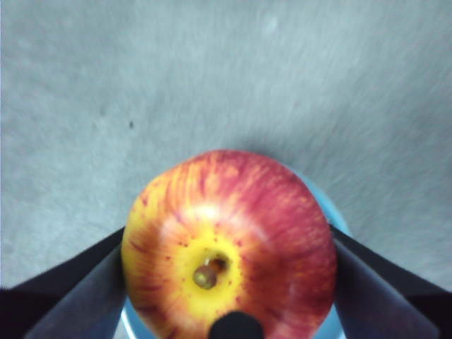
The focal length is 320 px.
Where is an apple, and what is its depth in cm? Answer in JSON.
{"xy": [228, 234], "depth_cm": 8.6}
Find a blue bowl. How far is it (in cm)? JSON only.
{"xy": [129, 317], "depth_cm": 16.0}
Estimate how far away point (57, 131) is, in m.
0.24
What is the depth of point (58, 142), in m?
0.24
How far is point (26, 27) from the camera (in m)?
0.25
